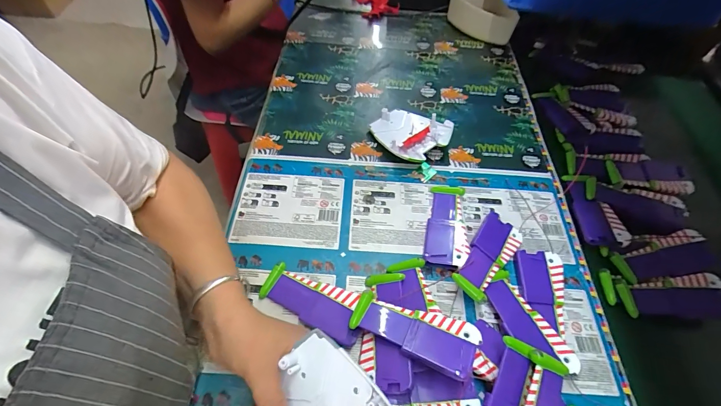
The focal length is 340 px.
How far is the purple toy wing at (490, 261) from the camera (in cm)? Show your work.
Edges: (508, 223), (464, 291)
Actual span ≈ 9.8 cm
Apparent span = √((508 - 464)² + (291 - 223)²) = 81 px
Distance = focal length · actual span / apparent span = 340 · 9.8 / 81 = 41.1 cm
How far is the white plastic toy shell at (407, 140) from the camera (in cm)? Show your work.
Edges: (368, 126), (451, 135)
Actual span ≈ 12.6 cm
Apparent span = √((451 - 368)² + (135 - 126)²) = 83 px
Distance = focal length · actual span / apparent span = 340 · 12.6 / 83 = 51.6 cm
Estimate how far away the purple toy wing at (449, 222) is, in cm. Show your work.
Edges: (453, 187), (445, 265)
Actual span ≈ 10.0 cm
Apparent span = √((453 - 445)² + (265 - 187)²) = 78 px
Distance = focal length · actual span / apparent span = 340 · 10.0 / 78 = 43.6 cm
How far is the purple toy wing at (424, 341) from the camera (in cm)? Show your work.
Edges: (358, 300), (474, 358)
Actual span ≈ 12.6 cm
Apparent span = √((474 - 358)² + (358 - 300)²) = 130 px
Distance = focal length · actual span / apparent span = 340 · 12.6 / 130 = 33.0 cm
